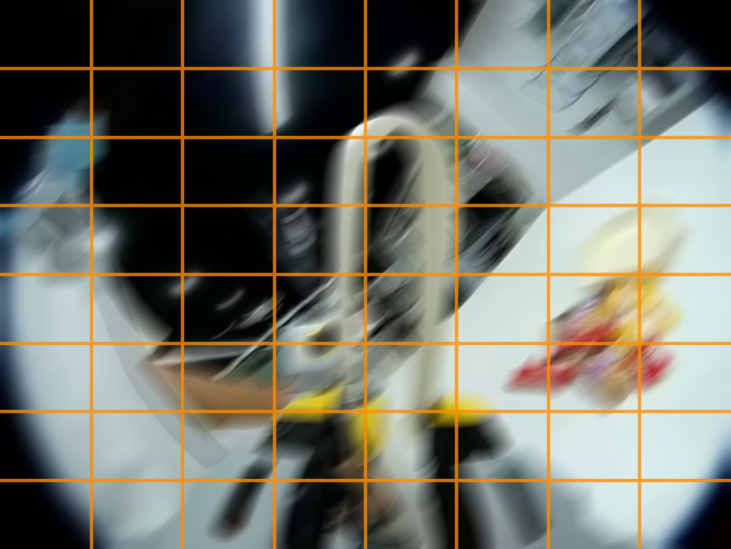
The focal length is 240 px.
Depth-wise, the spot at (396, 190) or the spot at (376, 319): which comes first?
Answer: the spot at (376, 319)
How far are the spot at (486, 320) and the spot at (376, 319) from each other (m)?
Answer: 0.449 m
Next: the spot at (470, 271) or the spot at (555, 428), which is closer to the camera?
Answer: the spot at (555, 428)
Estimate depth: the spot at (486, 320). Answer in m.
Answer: 0.516 m
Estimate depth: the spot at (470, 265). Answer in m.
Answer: 2.288 m
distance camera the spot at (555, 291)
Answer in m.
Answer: 0.360 m
